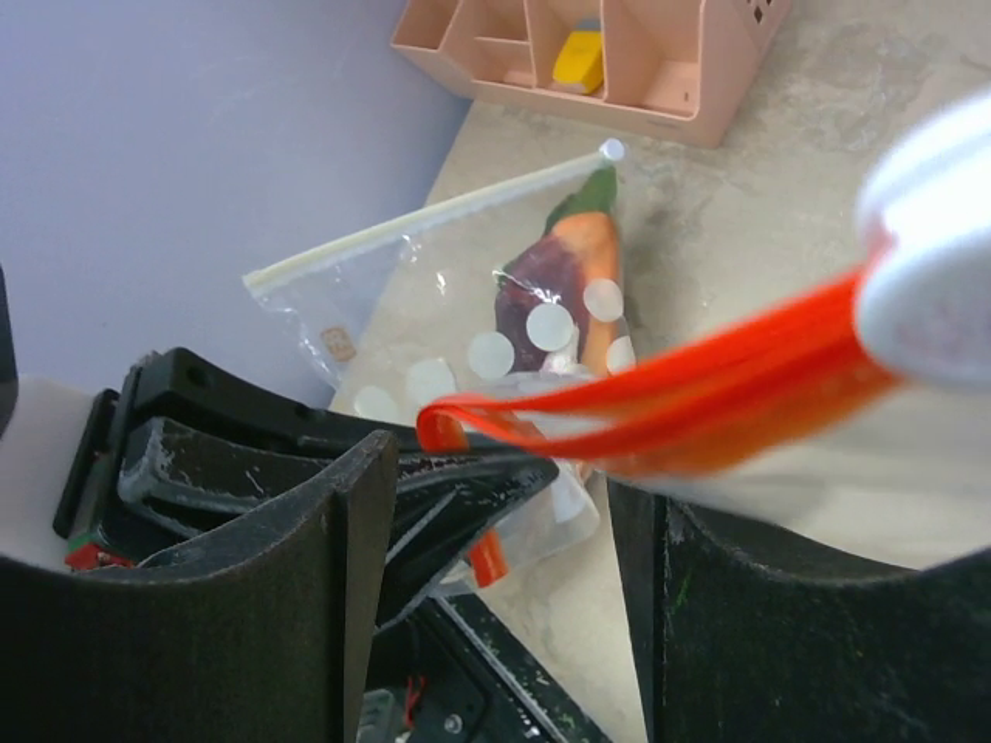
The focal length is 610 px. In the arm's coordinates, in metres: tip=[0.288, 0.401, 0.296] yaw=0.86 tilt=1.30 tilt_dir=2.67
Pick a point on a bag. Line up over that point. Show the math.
Bag: at (465, 294)
Going straight down, the gripper lands at: (810, 521)
Offset right in the picture ≈ -0.151 m
Offset up in the picture ≈ 0.142 m
Picture right, in the arm's axes = (cos(yaw), sin(yaw)) = (cos(0.86), sin(0.86)) = (0.652, 0.758)
Picture up, in the arm's axes = (-sin(yaw), cos(yaw)) = (-0.758, 0.652)
Move = offset right * picture right + offset up * picture up = -0.151 * (0.652, 0.758) + 0.142 * (-0.758, 0.652) = (-0.206, -0.022) m
Target = tip + move = (0.288, 0.401) + (-0.206, -0.022) = (0.082, 0.379) m
Distance to move = sqrt((-0.206)^2 + (-0.022)^2) = 0.207 m
Lined up already (within 0.02 m)? 0.207 >= 0.02, so no
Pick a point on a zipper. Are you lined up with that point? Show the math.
Zipper: at (449, 211)
Going straight down, the gripper lands at: (810, 521)
Offset right in the picture ≈ -0.138 m
Offset up in the picture ≈ 0.183 m
Picture right, in the arm's axes = (cos(yaw), sin(yaw)) = (cos(0.86), sin(0.86)) = (0.652, 0.758)
Picture up, in the arm's axes = (-sin(yaw), cos(yaw)) = (-0.758, 0.652)
Move = offset right * picture right + offset up * picture up = -0.138 * (0.652, 0.758) + 0.183 * (-0.758, 0.652) = (-0.229, 0.015) m
Target = tip + move = (0.288, 0.401) + (-0.229, 0.015) = (0.059, 0.416) m
Distance to move = sqrt((-0.229)^2 + 0.015^2) = 0.229 m
Lined up (within 0.02 m)? 0.229 >= 0.02, so no
